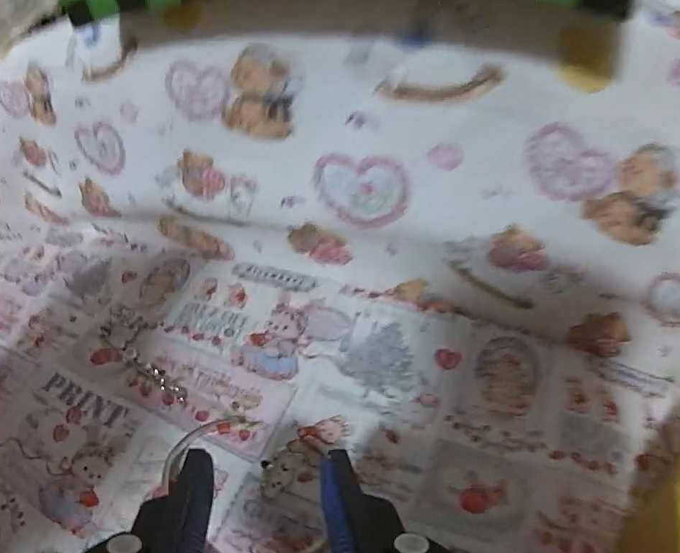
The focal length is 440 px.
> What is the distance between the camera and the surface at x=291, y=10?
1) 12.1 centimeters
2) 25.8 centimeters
1
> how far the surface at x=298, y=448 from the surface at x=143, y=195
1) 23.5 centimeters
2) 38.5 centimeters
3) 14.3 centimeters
3
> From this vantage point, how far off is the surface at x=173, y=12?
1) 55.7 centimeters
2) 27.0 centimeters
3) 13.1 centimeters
3
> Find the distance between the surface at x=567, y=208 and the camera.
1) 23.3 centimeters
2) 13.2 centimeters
2
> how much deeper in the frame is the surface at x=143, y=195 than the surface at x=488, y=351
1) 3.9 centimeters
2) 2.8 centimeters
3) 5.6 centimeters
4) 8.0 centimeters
2
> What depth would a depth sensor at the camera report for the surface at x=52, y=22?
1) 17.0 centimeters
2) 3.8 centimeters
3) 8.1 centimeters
1
